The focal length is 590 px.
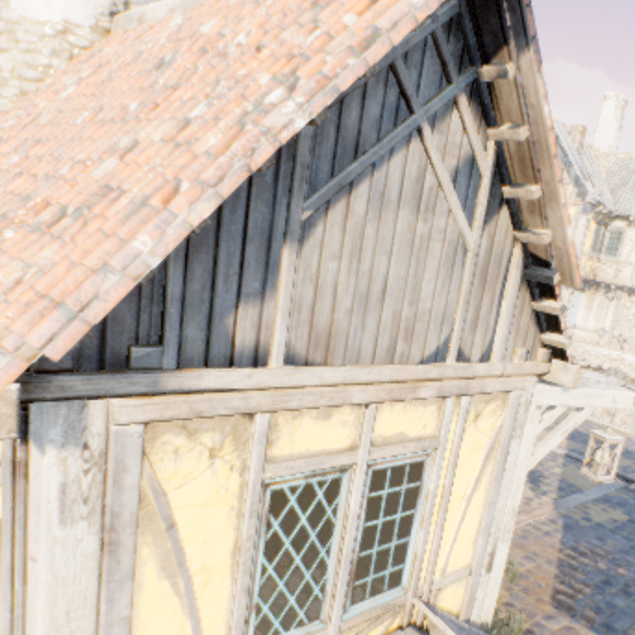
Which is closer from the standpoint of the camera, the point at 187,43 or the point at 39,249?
the point at 39,249

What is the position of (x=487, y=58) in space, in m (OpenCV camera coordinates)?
(1.14, -1.67, 4.00)

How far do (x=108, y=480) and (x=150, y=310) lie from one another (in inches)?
34.4

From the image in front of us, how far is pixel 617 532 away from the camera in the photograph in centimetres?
879

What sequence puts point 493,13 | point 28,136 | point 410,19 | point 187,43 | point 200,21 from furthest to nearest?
point 28,136
point 200,21
point 187,43
point 493,13
point 410,19

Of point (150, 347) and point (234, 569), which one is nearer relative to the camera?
point (150, 347)

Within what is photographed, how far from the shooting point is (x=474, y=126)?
4143 millimetres

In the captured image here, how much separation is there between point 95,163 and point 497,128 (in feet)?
8.45

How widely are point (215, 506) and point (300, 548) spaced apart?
818 mm

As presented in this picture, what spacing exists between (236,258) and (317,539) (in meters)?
2.03

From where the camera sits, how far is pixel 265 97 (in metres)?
3.20

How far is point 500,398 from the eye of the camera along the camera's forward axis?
199 inches

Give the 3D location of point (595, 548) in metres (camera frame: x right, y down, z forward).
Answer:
(4.25, 3.54, 8.13)

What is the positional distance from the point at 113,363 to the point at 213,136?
1.19 meters

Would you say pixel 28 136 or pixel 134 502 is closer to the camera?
pixel 134 502

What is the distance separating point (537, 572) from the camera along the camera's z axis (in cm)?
729

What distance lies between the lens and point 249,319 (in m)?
3.44

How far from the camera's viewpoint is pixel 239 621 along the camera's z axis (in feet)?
12.2

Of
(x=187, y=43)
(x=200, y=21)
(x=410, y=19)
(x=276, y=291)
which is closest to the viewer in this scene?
(x=410, y=19)

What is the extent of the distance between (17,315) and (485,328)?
3.31 m

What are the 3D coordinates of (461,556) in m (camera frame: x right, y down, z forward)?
(1.37, 2.26, 5.22)

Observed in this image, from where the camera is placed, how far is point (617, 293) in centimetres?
2610

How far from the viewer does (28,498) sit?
315 cm
